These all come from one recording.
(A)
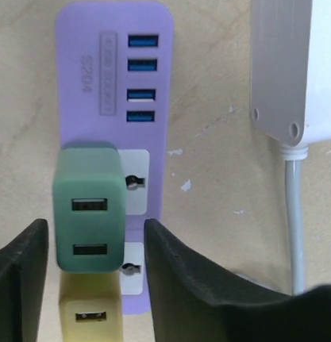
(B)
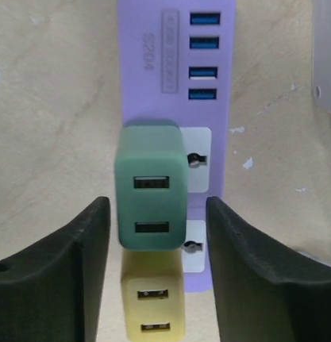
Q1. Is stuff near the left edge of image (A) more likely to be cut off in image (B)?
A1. No.

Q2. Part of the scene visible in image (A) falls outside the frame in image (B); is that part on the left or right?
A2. Right.

